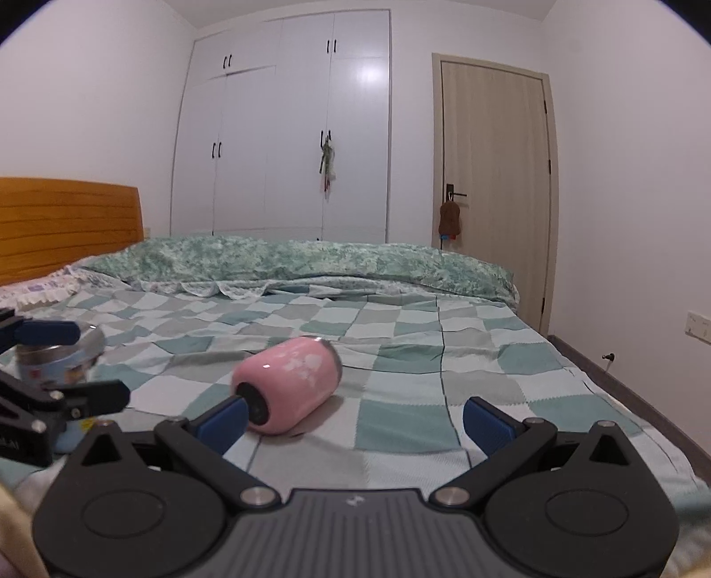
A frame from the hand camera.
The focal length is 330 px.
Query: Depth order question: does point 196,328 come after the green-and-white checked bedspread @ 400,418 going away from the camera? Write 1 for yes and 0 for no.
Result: 1
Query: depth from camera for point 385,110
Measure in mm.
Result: roughly 1951mm
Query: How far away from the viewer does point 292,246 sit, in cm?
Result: roughly 115.2cm
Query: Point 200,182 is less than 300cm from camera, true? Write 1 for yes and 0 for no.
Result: 1
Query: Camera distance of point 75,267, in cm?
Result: roughly 103.4cm
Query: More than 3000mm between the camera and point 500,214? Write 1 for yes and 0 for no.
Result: 0
